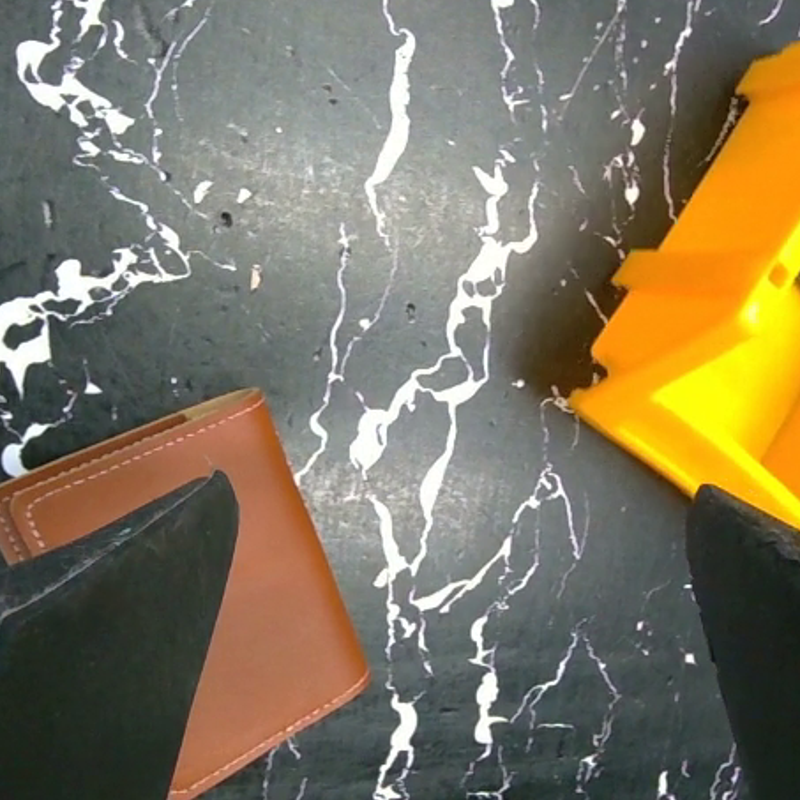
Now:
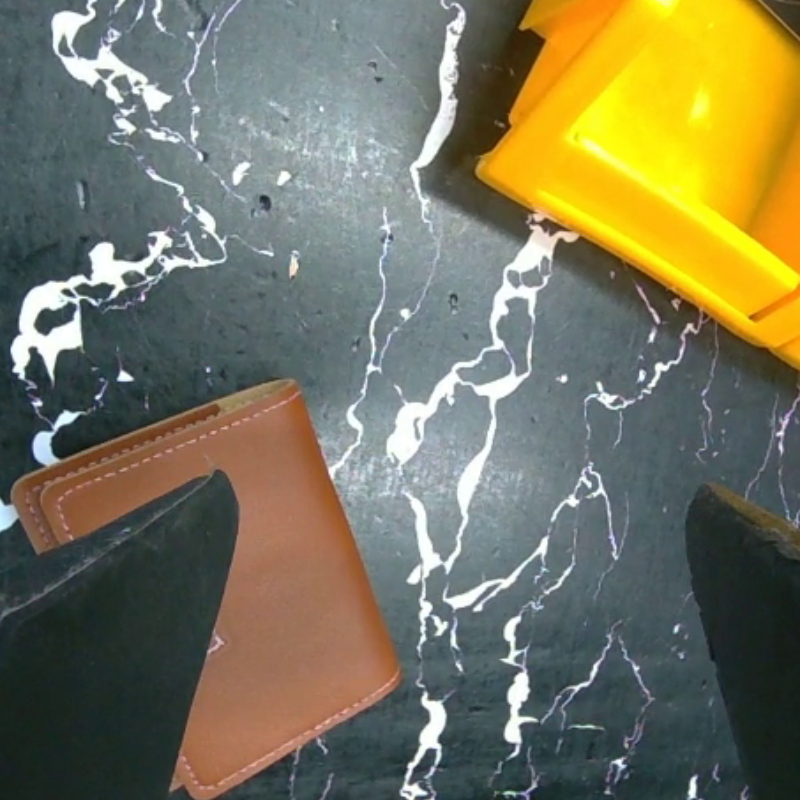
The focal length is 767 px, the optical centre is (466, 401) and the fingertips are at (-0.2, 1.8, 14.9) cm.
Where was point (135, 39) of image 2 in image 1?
[97, 66]
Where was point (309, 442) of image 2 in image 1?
[275, 449]
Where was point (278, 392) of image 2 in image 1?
[243, 400]
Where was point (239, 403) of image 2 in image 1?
[205, 412]
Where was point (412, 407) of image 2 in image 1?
[374, 413]
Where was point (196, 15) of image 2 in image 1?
[157, 42]
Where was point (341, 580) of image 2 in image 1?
[309, 583]
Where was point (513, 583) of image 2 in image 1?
[478, 584]
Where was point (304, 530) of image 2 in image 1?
[271, 536]
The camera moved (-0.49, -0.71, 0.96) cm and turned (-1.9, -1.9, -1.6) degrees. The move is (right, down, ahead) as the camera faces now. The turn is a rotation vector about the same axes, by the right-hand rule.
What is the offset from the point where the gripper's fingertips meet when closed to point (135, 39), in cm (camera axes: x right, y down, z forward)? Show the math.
In image 1: (97, 66)
Lens distortion: small
Without the rotation = (97, 66) rotated by (1.9, 1.9, 1.6) degrees = (132, 31)
Parallax in y = 31 - 39 = -8 px, too small to triangulate
Estimated depth: about 19.6 cm
Right of the camera: about -8.6 cm
Down from the camera: about -9.4 cm
Offset = (right, down, depth) - fingertips = (-8.6, -9.4, 19.6) - (-0.2, 1.8, 14.9) = (-8.4, -11.2, 4.7) cm
Between the fingers? no
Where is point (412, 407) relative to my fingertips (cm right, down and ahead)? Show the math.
In image 1: (374, 413)
Lens distortion: small
Without the rotation = (374, 413) rotated by (1.9, 1.9, 1.6) degrees = (400, 385)
Parallax in y = 385 - 407 = -22 px
Pixels from centre = 385 - 401 = -16 px
Depth = (focal length * move down - pixels from centre * move ahead) / parallax = (767 * (-0.71) - (-16) * 0.96) / (-22) = (-544.57 - (-15.36)) / (-22) = -529.21 / (-22) = 24.1 cm
Right of the camera = (x - centre x) * depth / focal length = (412 - 466) * 24.1 / 767 = -1.7 cm
Down from the camera = (y - centre y) * depth / focal length = (407 - 401) * 24.1 / 767 = 0.2 cm
Offset = (right, down, depth) - fingertips = (-1.7, 0.2, 24.1) - (-0.2, 1.8, 14.9) = (-1.5, -1.6, 9.2) cm
Between the fingers? no
